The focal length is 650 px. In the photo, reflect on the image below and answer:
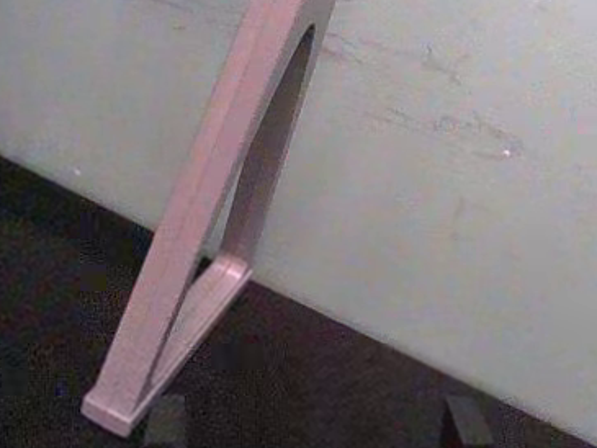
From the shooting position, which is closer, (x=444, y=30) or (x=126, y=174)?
(x=444, y=30)

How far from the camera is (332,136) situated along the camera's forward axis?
1.332 ft

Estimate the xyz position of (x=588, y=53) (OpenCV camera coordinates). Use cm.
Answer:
(16.0, -9.5, 35.6)

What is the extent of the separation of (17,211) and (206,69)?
15.5cm

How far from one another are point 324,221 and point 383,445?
0.145 m

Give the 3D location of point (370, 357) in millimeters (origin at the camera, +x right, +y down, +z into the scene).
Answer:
(46, 85, 416)

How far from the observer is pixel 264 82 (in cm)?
25.9

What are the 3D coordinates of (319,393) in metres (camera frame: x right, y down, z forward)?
(0.012, 0.097, 0.370)

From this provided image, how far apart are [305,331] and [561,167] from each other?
18.5 cm

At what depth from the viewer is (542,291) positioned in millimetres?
408

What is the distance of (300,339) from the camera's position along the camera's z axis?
406 mm

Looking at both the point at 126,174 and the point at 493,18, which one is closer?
the point at 493,18

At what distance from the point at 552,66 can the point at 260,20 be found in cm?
19.1

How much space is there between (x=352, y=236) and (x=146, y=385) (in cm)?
17.9

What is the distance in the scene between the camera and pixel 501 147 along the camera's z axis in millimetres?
385

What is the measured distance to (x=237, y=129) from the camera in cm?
26.3

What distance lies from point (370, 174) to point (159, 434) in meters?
0.283

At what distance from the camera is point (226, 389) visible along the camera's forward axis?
13.60 inches

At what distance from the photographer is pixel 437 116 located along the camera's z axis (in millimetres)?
387

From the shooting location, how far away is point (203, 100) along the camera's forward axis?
42.2cm
